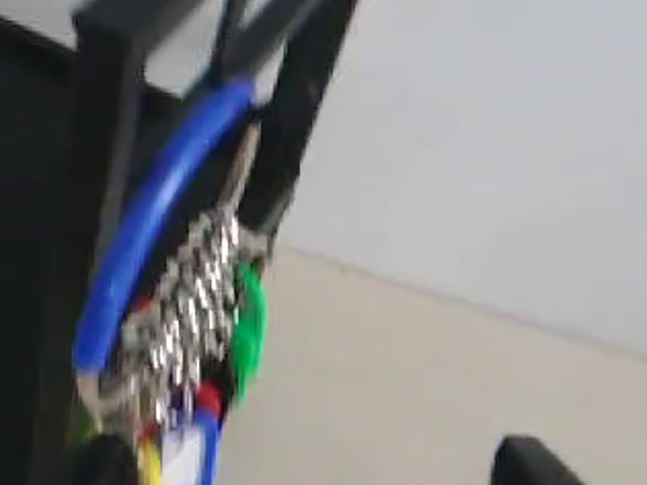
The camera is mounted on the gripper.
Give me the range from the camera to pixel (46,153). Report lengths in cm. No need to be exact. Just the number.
45
